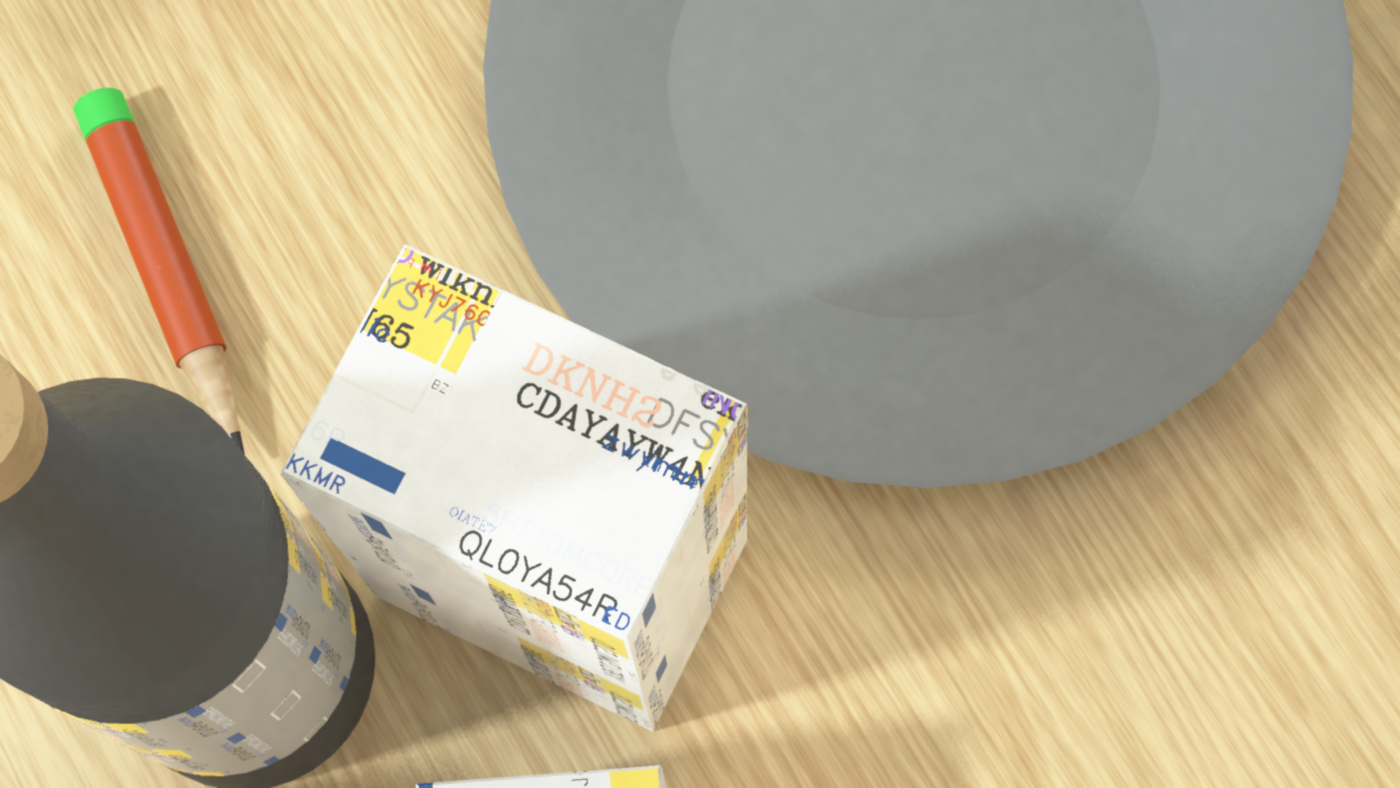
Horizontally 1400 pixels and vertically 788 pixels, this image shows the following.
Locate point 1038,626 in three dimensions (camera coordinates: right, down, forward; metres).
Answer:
(0.101, 0.069, 0.763)

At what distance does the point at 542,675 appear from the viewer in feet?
2.478

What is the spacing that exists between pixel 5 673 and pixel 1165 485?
0.360 metres

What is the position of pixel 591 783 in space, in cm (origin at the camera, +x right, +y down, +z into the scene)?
(-2.9, 10.3, 67.4)

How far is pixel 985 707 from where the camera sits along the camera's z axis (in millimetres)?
757

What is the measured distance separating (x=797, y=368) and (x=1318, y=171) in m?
0.170

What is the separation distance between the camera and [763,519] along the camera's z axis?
0.773 meters

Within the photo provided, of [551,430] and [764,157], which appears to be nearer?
[551,430]

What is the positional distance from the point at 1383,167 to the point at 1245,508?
119 millimetres

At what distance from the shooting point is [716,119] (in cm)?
80.2

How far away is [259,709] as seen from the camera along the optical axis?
651 millimetres

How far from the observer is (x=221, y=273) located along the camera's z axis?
796 mm

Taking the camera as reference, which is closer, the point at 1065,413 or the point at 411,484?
the point at 411,484

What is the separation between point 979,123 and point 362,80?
195 millimetres

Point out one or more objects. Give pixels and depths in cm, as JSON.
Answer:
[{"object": "marker", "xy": [158, 250], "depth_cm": 78.1}]

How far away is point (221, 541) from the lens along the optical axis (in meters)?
0.570

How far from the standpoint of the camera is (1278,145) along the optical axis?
0.784m
